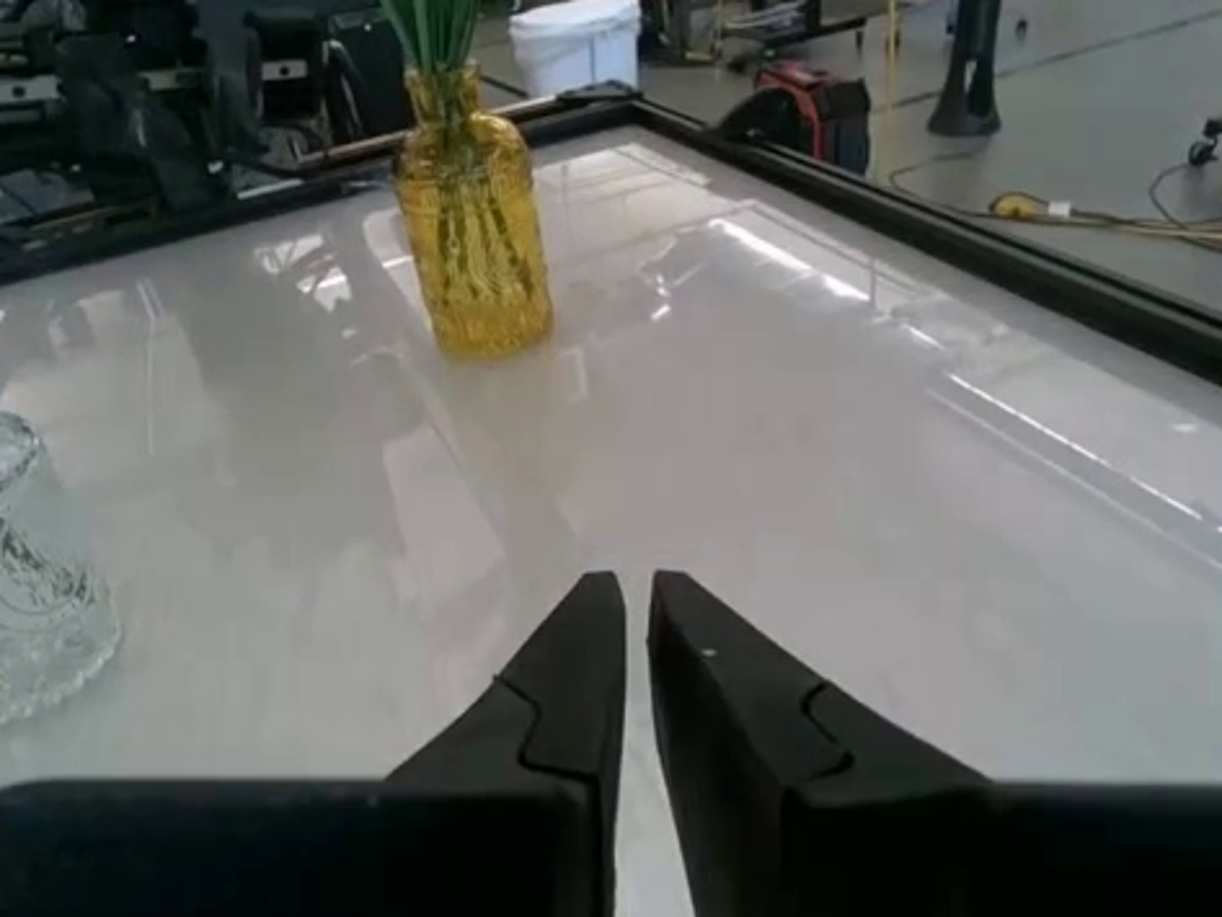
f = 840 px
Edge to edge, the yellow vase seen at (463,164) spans 6 centimetres.
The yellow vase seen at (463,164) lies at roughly 37 centimetres from the camera.
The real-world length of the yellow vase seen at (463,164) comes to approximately 13 centimetres.
